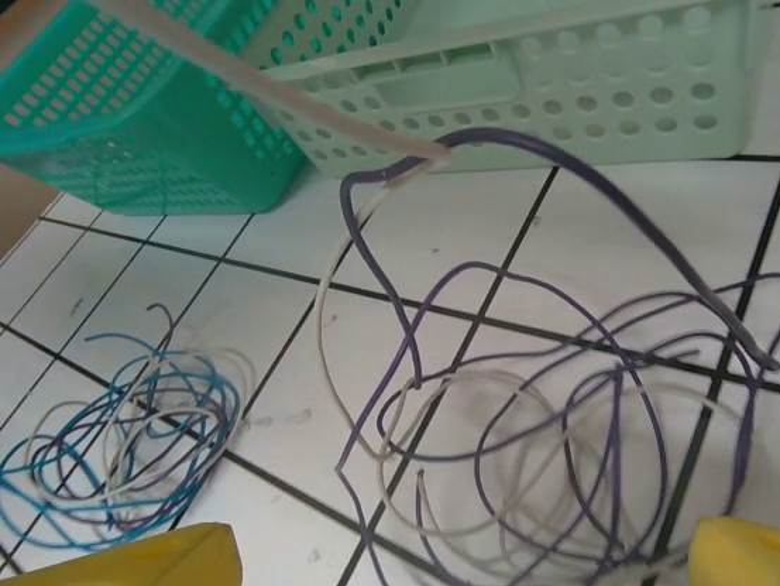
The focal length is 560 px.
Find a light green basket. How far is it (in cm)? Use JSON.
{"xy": [622, 81], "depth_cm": 21.3}
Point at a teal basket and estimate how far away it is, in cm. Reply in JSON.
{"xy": [107, 119], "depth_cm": 26.3}
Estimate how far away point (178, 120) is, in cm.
27.3
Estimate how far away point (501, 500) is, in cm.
20.0
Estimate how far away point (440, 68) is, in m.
0.224
